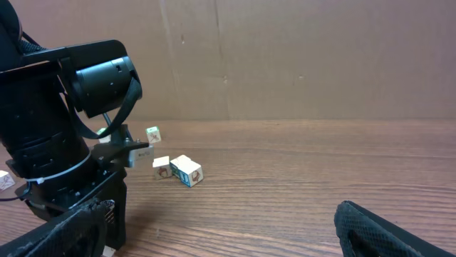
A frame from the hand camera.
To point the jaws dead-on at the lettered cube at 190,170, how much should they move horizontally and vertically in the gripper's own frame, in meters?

left 0.063 meters; down 0.162 meters

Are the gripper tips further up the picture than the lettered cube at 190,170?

no

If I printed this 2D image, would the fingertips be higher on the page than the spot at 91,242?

yes

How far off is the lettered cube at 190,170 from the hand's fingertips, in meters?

0.314 meters

